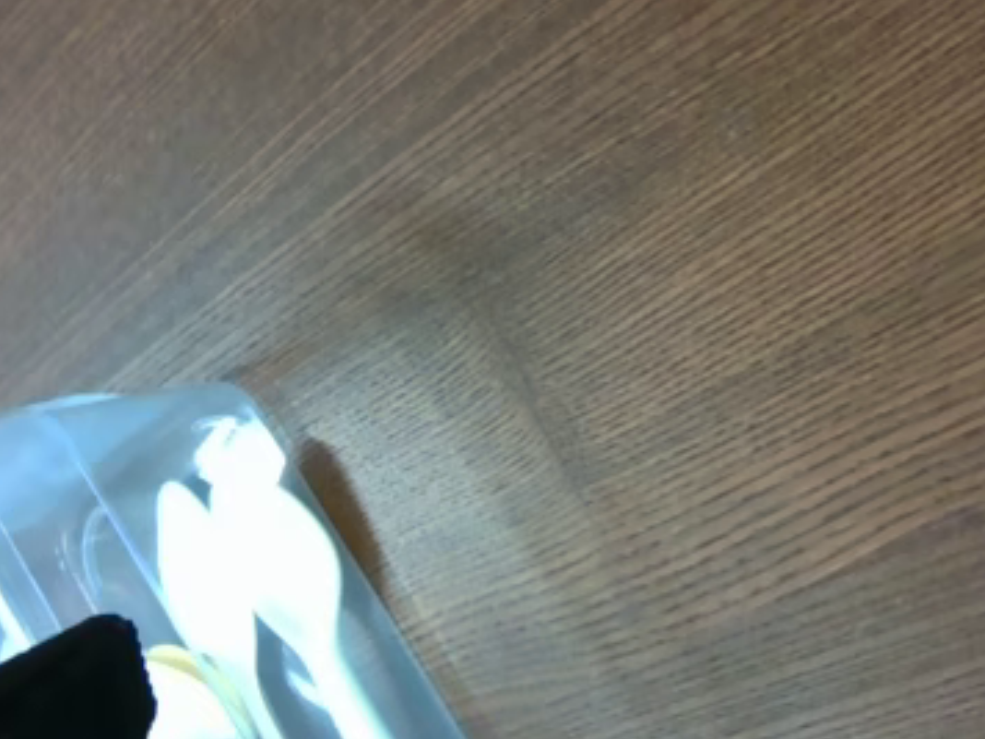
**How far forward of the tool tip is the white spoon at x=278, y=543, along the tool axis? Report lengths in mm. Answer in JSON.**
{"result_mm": 141}

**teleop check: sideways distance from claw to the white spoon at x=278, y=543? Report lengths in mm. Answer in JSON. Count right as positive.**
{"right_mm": -90}

